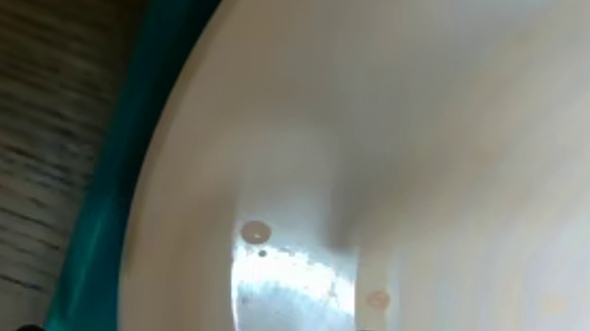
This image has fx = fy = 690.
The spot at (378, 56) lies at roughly 10 centimeters from the camera.
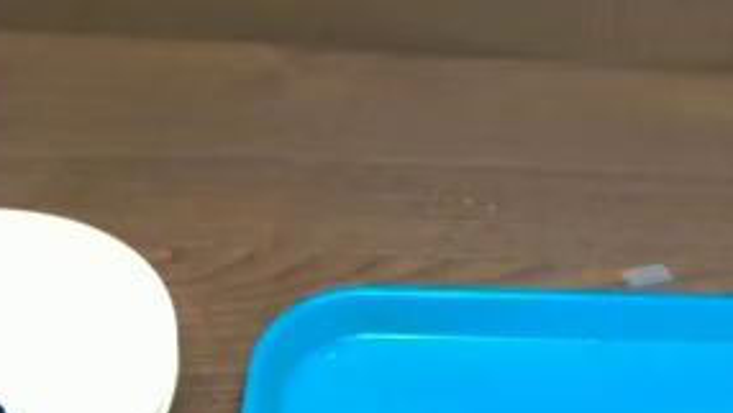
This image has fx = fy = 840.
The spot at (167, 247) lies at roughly 40 centimeters from the camera.
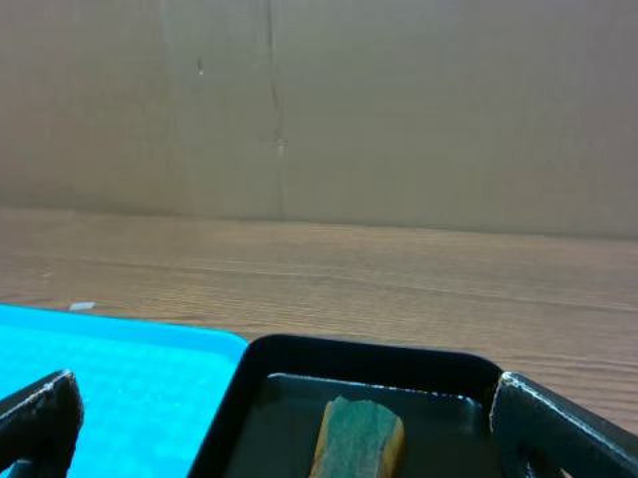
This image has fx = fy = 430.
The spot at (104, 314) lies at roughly 44 centimeters from the camera.
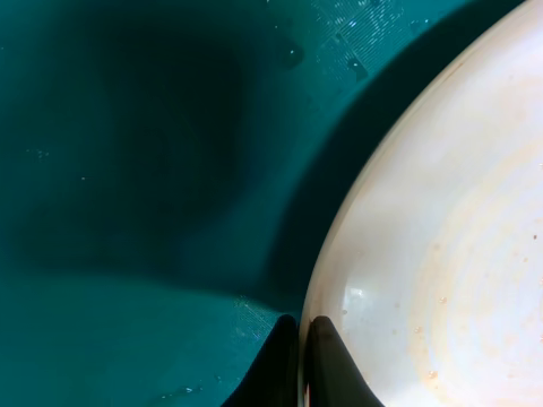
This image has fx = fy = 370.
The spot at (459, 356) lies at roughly 11 centimeters from the camera.
